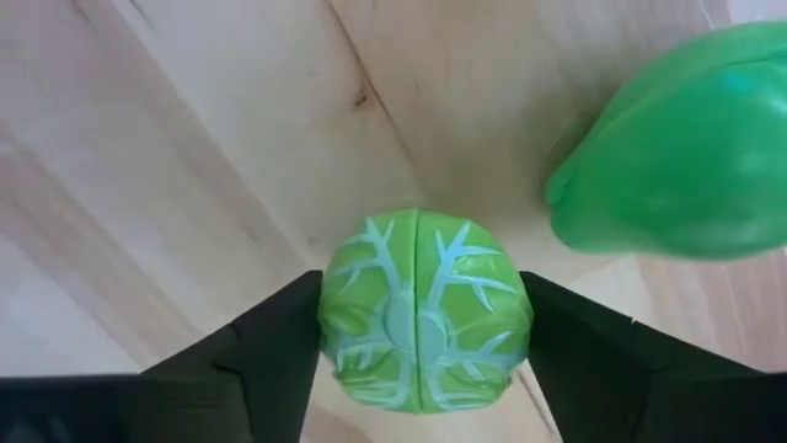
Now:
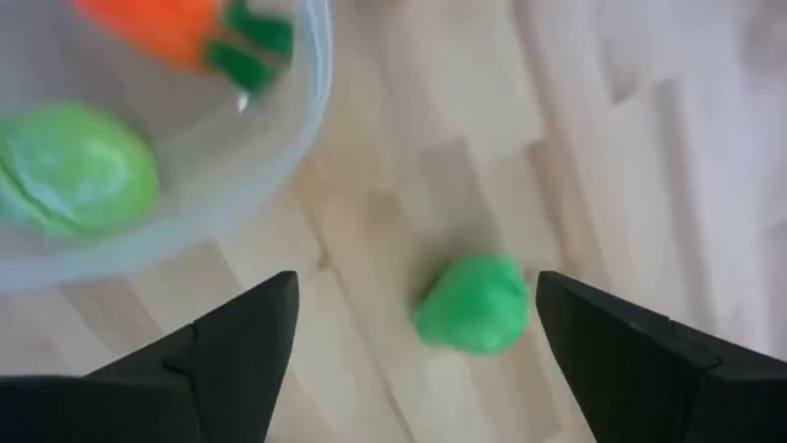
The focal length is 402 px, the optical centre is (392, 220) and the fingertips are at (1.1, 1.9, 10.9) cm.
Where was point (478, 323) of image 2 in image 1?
[725, 180]
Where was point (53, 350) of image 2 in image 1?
out of view
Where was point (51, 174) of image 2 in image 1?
out of view
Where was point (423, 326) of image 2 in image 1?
[566, 209]
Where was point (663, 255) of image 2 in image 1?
out of view
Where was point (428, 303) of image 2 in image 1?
[577, 155]
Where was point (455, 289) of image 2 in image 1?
[650, 104]
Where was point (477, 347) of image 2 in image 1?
[701, 243]
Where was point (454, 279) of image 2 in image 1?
[642, 93]
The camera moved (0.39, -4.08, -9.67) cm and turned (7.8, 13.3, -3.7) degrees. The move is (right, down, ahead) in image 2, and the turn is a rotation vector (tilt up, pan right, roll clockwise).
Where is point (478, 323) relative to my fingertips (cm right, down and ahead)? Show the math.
Same point in image 1: (725, 180)
Lens distortion: small
Without the rotation = (725, 180) rotated by (-7.8, -13.3, 3.7) degrees = (591, 253)
Disparity in x = 591 - 478 = 113 px
Pixels from centre = 591 - 392 = 199 px
Depth = (focal length * move right - pixels from centre * move ahead) / disparity = (402 * 0.39 - 199 * (-9.67)) / 113 = (156.78 - (-1924.33)) / 113 = 2081.11 / 113 = 18.4 cm
Right of the camera = (x - centre x) * depth / focal length = (478 - 392) * 18.4 / 402 = 3.9 cm
Down from the camera = (y - centre y) * depth / focal length = (323 - 220) * 18.4 / 402 = 4.7 cm
Offset = (right, down, depth) - fingertips = (3.9, 4.7, 18.4) - (1.1, 1.9, 10.9) = (2.8, 2.8, 7.5) cm
Between the fingers? no
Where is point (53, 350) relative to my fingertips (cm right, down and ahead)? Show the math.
Same point in image 1: out of view, so can't triangulate
Depth by eye ≈ 18.5 cm
Right of the camera ≈ -15.8 cm
Down from the camera ≈ 6.1 cm
Offset = (right, down, depth) - fingertips = (-15.8, 6.1, 18.5) - (1.1, 1.9, 10.9) = (-16.9, 4.2, 7.6) cm
Between the fingers? no
